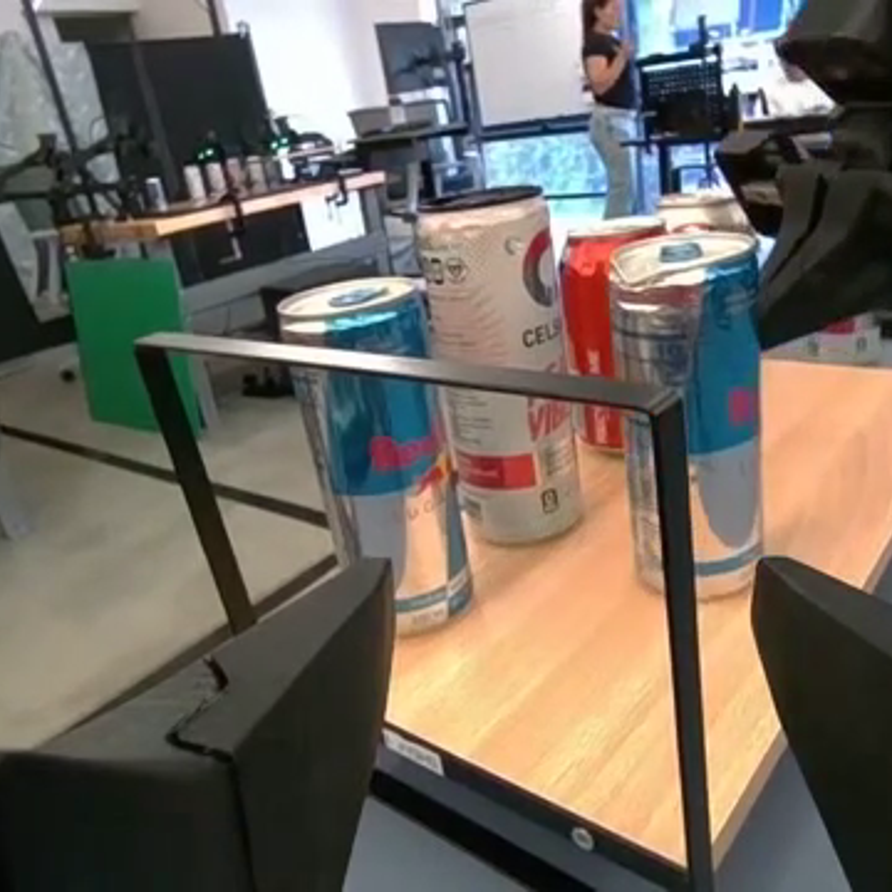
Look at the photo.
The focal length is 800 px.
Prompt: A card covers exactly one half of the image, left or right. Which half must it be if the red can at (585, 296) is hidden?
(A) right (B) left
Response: (A) right

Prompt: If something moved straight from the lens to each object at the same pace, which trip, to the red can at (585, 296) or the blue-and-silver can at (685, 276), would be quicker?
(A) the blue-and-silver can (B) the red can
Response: (A) the blue-and-silver can

